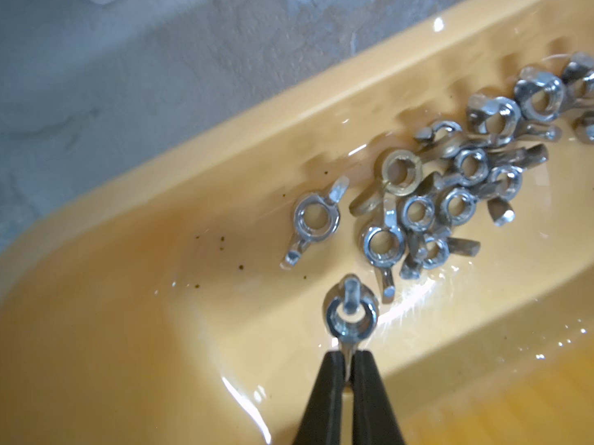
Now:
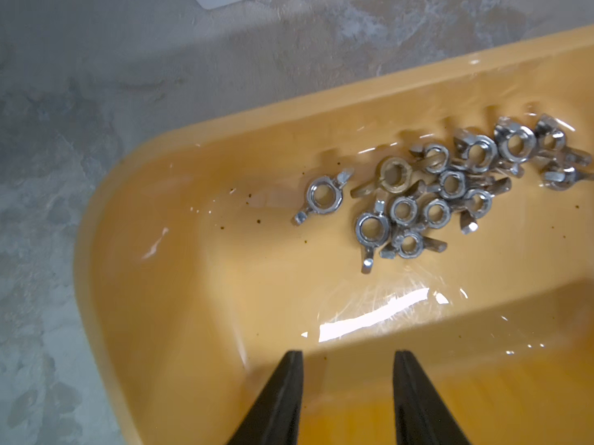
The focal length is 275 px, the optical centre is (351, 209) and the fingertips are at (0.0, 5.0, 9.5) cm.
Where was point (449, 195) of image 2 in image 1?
[470, 181]
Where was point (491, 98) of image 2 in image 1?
[505, 48]
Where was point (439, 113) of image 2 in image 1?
[443, 81]
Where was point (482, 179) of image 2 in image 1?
[510, 154]
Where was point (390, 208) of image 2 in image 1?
[401, 213]
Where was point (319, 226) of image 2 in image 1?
[317, 255]
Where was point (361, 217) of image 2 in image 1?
[367, 233]
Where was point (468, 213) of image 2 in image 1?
[499, 199]
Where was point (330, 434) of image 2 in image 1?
out of view
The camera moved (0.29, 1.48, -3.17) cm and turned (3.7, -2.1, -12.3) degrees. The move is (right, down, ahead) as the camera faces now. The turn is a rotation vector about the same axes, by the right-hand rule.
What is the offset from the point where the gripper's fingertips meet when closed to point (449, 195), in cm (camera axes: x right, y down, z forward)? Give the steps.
In image 1: (470, 181)
Lens distortion: small
With the camera's turn undone = (470, 181) rotated by (-3.7, 2.1, 12.3) degrees = (483, 226)
Disparity in x = 483 - 449 = 34 px
Pixels from centre = 483 - 351 = 132 px
Depth = (focal length · move right - pixels from centre · move ahead) / disparity = (275 · 0.29 - 132 · (-3.17)) / 34 = (79.75 - (-418.44)) / 34 = 498.19 / 34 = 14.7 cm
Right of the camera = (x - centre x) · depth / focal length = (449 - 351) · 14.7 / 275 = 5.2 cm
Down from the camera = (y - centre y) · depth / focal length = (195 - 209) · 14.7 / 275 = -0.7 cm
Offset = (right, down, depth) - fingertips = (5.2, -0.7, 14.7) - (0.0, 5.0, 9.5) = (5.2, -5.7, 5.2) cm
Between the fingers? no
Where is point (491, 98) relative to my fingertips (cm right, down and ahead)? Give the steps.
In image 1: (505, 48)
Lens distortion: small
With the camera's turn undone = (505, 48) rotated by (-3.7, 2.1, 12.3) degrees = (542, 104)
Disparity in x = 542 - 491 = 51 px
Pixels from centre = 542 - 351 = 191 px
Depth = (focal length · move right - pixels from centre · move ahead) / disparity = (275 · 0.29 - 191 · (-3.17)) / 51 = (79.75 - (-605.47)) / 51 = 685.22 / 51 = 13.4 cm
Right of the camera ≈ 6.9 cm
Down from the camera ≈ -5.1 cm
Offset = (right, down, depth) - fingertips = (6.9, -5.1, 13.4) - (0.0, 5.0, 9.5) = (6.9, -10.1, 3.9) cm
Between the fingers? no
